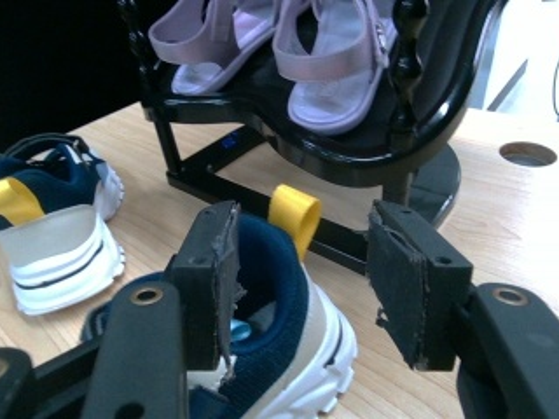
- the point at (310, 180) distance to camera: 38.8 centimeters
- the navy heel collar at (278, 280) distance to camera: 17.3 centimeters
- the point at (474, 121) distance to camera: 44.6 centimeters
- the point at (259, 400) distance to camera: 17.0 centimeters
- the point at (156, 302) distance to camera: 6.6 centimeters
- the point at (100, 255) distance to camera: 28.8 centimeters
